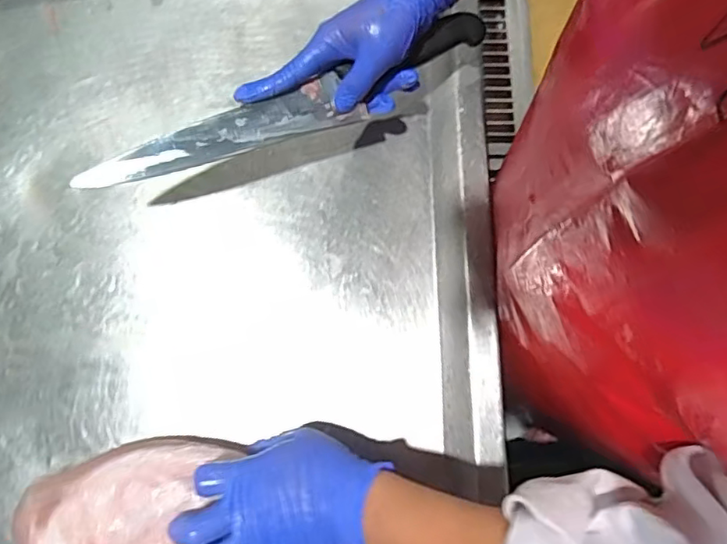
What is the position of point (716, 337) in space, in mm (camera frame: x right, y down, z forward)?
(130, 23, 222)

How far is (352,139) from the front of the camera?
1.837 feet

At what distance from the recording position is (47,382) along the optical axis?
0.534 m

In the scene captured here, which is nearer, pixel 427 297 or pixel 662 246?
pixel 662 246

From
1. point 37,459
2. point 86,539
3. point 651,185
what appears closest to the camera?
point 651,185

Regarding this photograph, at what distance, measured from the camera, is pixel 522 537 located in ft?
1.082

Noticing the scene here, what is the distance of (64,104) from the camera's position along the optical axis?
1.849 ft

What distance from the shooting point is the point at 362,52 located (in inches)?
17.37

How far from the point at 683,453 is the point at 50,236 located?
1.784 ft

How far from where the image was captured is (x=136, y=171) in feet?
1.470

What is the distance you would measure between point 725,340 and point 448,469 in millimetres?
343

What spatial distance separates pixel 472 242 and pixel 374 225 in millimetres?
93

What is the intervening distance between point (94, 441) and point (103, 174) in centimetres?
24.5

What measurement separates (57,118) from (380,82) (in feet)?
1.114

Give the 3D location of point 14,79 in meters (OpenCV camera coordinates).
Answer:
(-0.357, -0.198, 0.559)

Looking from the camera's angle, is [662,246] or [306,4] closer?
[662,246]

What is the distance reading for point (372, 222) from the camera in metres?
0.557

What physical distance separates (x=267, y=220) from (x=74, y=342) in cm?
21.1

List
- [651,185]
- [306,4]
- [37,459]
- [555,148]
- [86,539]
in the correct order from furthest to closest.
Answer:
[306,4], [37,459], [86,539], [555,148], [651,185]

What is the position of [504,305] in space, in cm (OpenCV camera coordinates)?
(11.9, 2.6, 50.4)

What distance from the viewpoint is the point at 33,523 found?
45.0 centimetres

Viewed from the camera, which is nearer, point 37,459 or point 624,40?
point 624,40

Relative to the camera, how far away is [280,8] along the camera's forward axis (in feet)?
1.900
